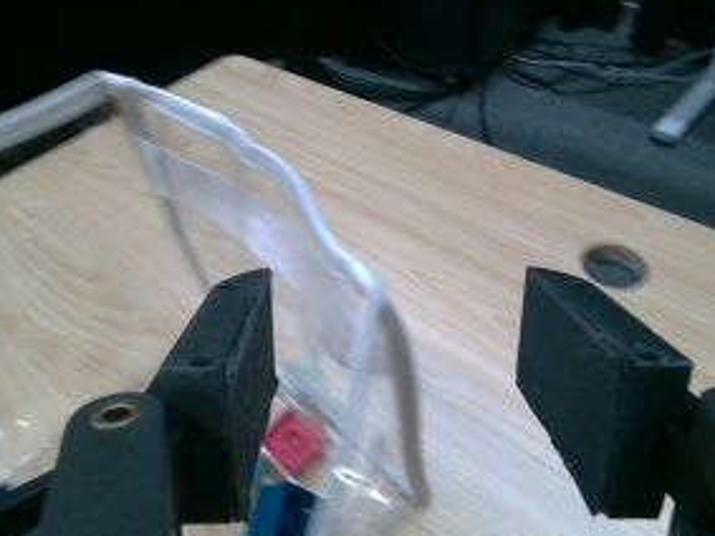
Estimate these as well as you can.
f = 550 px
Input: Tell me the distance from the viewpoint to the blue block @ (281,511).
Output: 29.2 cm
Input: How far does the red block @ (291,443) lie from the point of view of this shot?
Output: 33.5 cm
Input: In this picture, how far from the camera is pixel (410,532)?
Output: 30.6 cm
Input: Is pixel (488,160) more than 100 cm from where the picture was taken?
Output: No
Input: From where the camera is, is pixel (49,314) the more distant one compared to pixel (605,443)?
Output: Yes
